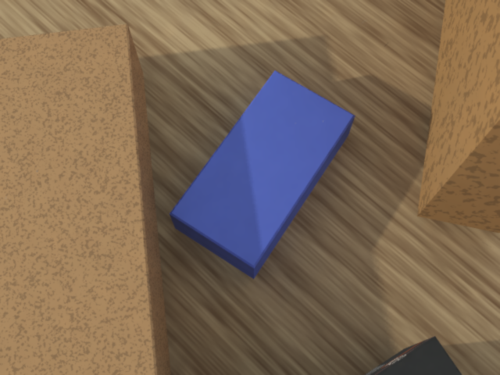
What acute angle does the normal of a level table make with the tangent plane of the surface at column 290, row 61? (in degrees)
90

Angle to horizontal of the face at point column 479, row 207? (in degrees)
90

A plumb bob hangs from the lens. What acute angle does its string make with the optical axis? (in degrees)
20

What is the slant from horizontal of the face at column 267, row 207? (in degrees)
0

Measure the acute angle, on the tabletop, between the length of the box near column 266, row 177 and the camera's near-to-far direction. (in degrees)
33

